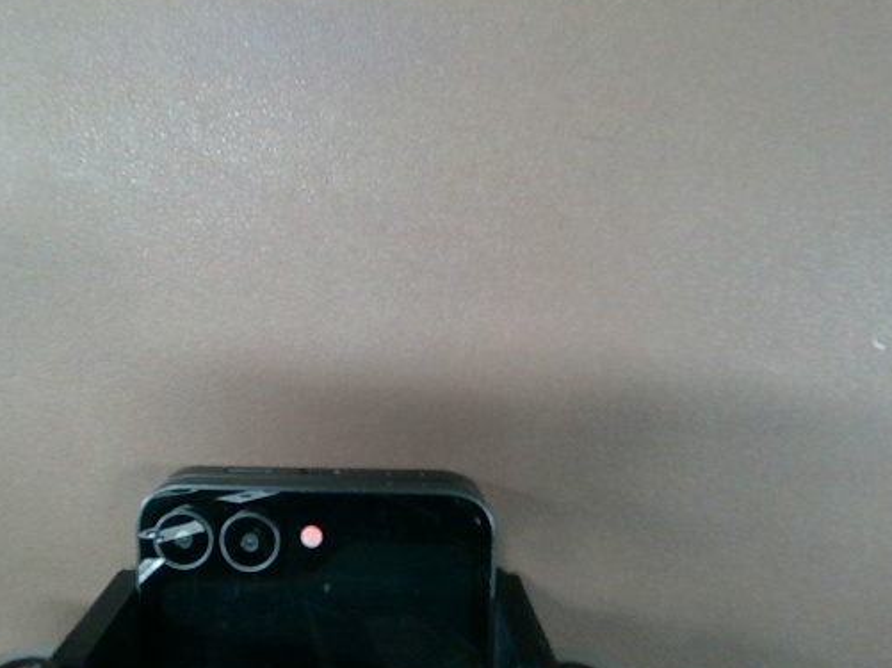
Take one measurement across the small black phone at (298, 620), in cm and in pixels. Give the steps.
Physical size ≈ 6.9 cm
Opposite edges: (143, 620), (490, 620)
Size in pixels = 490 − 143 = 347 px
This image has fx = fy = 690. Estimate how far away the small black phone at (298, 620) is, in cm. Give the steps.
Depth = focal length × physical size / size in pixels = 690 × 6.9 / 347 = 13.7 cm
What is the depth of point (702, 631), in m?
0.149
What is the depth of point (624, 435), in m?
0.146
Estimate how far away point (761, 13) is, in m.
0.139
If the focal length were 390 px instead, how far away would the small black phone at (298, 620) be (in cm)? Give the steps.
Depth = focal length × physical size / size in pixels = 390 × 6.9 / 347 = 7.8 cm
